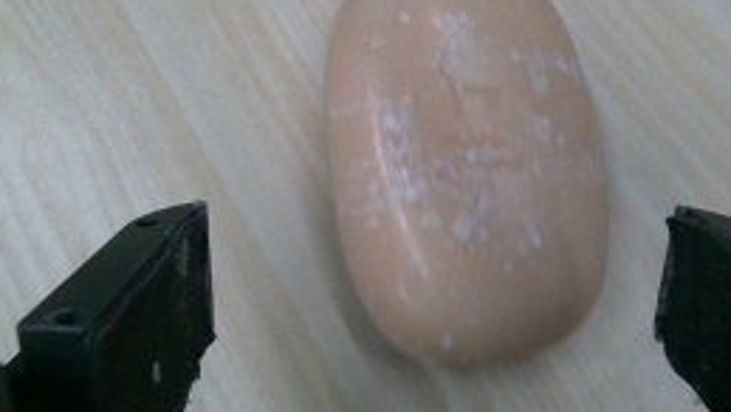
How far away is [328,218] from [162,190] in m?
0.041

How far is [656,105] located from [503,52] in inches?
1.95

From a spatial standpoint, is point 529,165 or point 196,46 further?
point 196,46

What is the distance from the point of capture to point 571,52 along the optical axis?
0.438ft

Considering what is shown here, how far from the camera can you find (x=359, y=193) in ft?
0.412

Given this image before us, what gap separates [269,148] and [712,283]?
0.334ft

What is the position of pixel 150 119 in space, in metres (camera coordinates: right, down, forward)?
(-0.053, -0.022, 0.153)

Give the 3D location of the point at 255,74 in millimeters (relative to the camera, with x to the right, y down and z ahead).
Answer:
(-28, -33, 155)

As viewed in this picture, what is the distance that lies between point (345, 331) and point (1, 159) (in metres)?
0.094

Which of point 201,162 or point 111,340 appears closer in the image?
point 111,340

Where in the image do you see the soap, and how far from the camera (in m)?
(464, 153), 0.123 m

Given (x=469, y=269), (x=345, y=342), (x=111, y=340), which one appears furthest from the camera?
(x=345, y=342)

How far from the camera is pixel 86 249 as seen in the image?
14.7 cm

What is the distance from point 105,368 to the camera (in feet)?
0.213

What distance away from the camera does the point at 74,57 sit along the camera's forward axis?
0.511ft

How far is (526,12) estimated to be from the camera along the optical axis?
131 mm

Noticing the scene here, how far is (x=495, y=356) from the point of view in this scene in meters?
0.126

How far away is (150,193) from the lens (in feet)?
0.491
